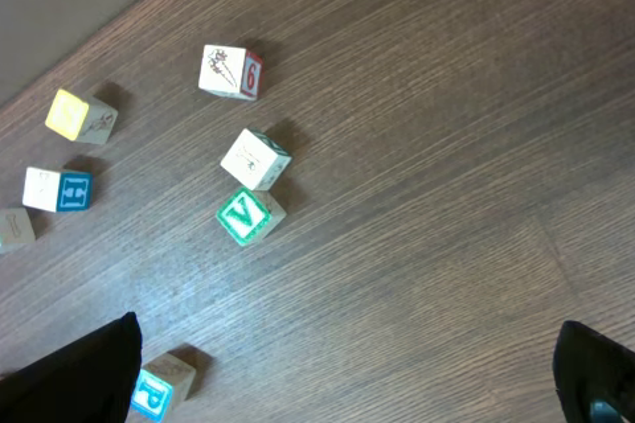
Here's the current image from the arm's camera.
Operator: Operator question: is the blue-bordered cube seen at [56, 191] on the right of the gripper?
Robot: No.
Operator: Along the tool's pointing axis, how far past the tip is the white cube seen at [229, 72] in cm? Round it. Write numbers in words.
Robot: Twenty-one centimetres.
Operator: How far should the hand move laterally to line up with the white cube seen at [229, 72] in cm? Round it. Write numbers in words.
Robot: Eight centimetres left.
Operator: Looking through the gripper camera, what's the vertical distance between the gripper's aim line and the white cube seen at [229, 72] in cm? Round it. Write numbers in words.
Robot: Two centimetres up.
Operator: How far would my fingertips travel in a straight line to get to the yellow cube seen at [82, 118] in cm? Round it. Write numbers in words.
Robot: Twenty-nine centimetres.
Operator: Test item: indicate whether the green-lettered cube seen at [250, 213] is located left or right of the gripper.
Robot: Left.
